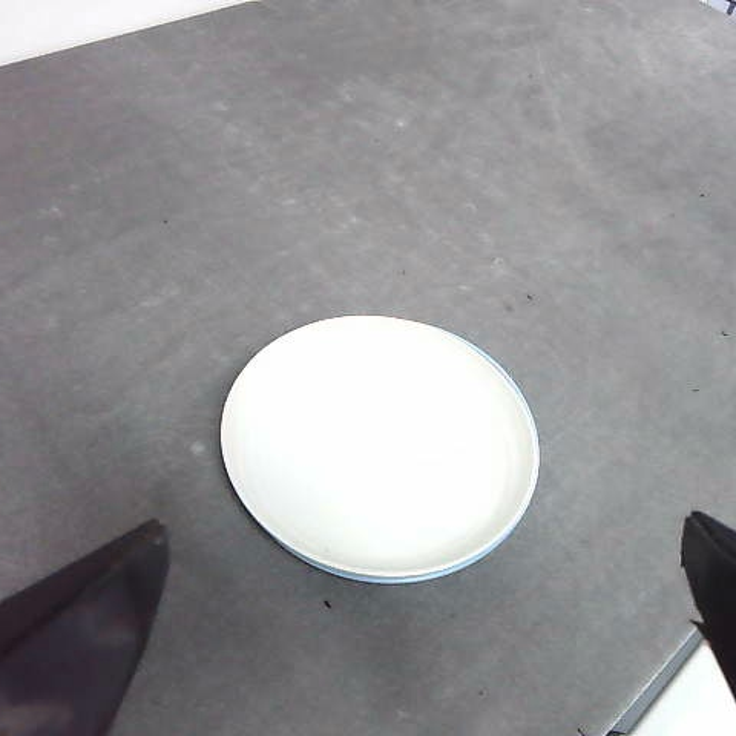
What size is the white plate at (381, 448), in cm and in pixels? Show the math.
Actual size ≈ 21.2 cm
Edges: (221, 426), (537, 471)
Apparent size = √((537 - 221)² + (471 - 426)²) = 319 px
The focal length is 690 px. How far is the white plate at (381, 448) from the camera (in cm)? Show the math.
Distance from the camera = focal length · actual size / apparent size = 690 · 21.2 / 319 = 45.9 cm
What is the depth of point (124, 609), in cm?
10.7
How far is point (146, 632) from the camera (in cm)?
11.5
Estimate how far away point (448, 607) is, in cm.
41.7
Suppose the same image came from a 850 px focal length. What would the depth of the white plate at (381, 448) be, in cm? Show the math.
Distance from the camera = focal length · actual size / apparent size = 850 · 21.2 / 319 = 56.5 cm
